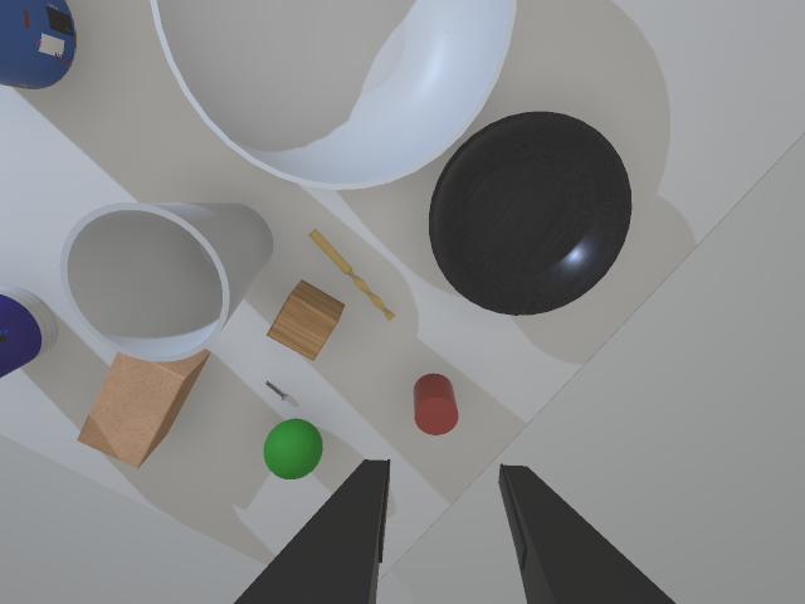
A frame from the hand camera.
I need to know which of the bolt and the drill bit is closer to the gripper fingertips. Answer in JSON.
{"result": "drill bit"}
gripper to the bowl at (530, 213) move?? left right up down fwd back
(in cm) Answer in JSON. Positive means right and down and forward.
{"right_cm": 6.4, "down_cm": -5.7, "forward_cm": 18.0}
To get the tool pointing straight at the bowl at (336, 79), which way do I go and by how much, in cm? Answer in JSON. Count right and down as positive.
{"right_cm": -5.7, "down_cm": -13.5}
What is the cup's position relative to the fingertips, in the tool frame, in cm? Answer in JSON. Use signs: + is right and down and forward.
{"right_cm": -15.5, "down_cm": -2.7, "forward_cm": 13.1}
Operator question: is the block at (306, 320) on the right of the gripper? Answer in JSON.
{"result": false}
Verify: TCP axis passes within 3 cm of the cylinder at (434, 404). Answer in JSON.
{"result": false}
